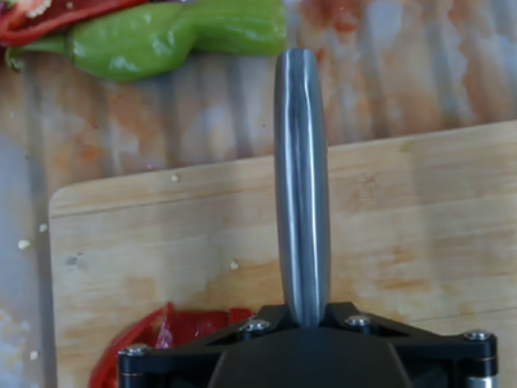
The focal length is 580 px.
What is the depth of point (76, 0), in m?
0.325
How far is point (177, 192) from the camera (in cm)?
31.6
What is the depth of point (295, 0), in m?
0.351
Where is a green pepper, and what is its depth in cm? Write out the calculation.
Location: (133, 44)
Endpoints: (140, 5), (153, 75)
Size in pixels = sqrt((153 - 140)^2 + (75 - 5)^2) = 71 px
True size: about 4.1 cm
Depth = focal length * true size / size in pixels = 580 * 4.1 / 71 = 33.5 cm
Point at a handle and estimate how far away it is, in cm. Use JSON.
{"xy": [303, 217], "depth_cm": 15.9}
